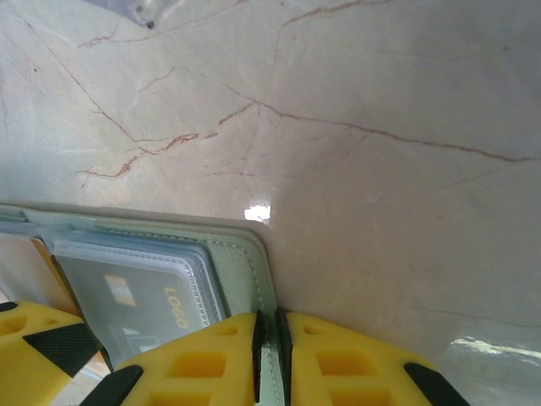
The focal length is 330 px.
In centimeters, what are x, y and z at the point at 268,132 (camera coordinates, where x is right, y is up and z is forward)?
(0.0, 1.4, 6.7)

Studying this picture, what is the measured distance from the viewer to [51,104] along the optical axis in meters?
0.093

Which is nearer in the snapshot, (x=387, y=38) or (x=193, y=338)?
(x=387, y=38)

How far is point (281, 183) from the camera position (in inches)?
2.79

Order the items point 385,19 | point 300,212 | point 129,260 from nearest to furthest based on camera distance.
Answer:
point 385,19
point 300,212
point 129,260

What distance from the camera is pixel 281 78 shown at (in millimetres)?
60

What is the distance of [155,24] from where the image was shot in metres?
0.066

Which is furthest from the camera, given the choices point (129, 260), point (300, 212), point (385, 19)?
point (129, 260)

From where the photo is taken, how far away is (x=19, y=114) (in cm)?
10.2

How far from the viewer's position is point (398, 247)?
0.066m

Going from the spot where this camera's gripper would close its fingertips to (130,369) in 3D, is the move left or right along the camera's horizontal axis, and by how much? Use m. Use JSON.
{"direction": "left", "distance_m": 0.027}

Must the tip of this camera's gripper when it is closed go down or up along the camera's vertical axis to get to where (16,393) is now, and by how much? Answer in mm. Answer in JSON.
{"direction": "down", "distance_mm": 37}

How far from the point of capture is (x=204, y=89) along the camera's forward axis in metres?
0.069

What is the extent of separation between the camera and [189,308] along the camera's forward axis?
9.7 cm

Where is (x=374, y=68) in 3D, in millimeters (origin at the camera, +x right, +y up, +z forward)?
(17, 22, 53)

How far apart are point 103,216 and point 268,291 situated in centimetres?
6.0

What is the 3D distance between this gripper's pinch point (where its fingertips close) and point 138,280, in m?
0.043

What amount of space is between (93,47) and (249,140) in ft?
0.144

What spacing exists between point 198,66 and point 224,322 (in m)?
0.059

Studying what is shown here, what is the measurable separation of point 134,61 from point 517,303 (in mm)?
91

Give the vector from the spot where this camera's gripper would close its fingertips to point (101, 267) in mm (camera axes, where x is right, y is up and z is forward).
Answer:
(-54, 15, 13)

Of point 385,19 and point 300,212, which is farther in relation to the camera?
point 300,212

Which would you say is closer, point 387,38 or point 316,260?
point 387,38

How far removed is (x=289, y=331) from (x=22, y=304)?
0.126m

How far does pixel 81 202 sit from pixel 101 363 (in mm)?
84

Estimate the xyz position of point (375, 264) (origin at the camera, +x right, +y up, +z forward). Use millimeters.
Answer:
(23, -13, 70)

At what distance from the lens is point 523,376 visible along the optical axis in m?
0.067
